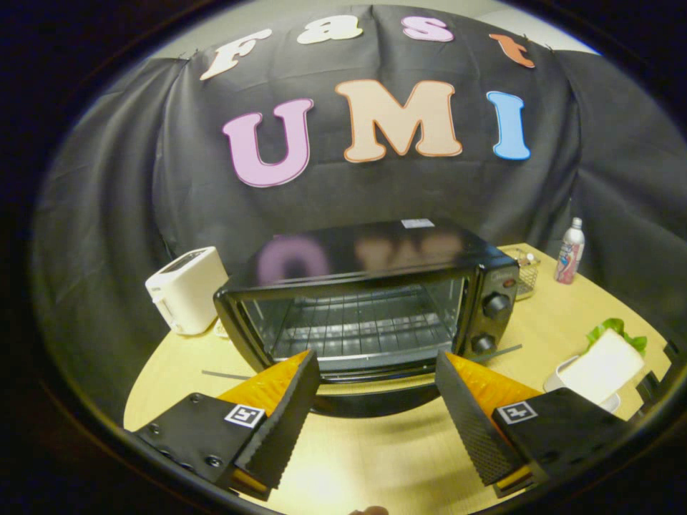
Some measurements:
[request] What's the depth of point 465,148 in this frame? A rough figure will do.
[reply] 58 centimeters
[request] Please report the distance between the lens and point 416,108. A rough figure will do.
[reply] 53 centimeters
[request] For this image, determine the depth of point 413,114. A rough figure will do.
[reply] 54 centimeters
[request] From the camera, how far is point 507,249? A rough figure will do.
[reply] 66 centimeters
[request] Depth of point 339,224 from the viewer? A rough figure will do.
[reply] 70 centimeters
